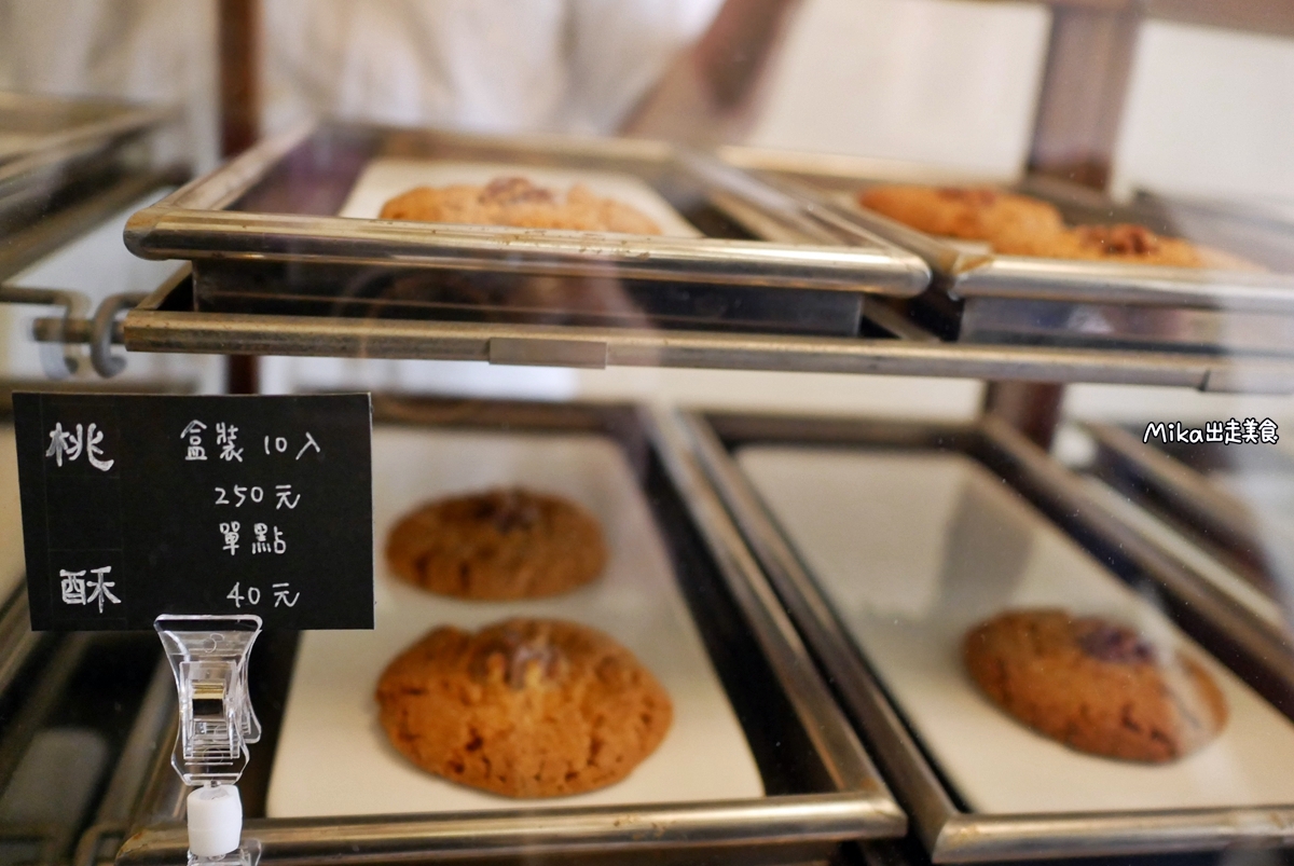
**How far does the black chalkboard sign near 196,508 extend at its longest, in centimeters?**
Around 8.0cm.

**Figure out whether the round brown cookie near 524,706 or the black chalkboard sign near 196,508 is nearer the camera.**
The black chalkboard sign.

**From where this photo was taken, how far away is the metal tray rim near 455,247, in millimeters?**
Around 342mm.

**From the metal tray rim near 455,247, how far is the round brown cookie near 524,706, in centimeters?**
Around 14.6cm.

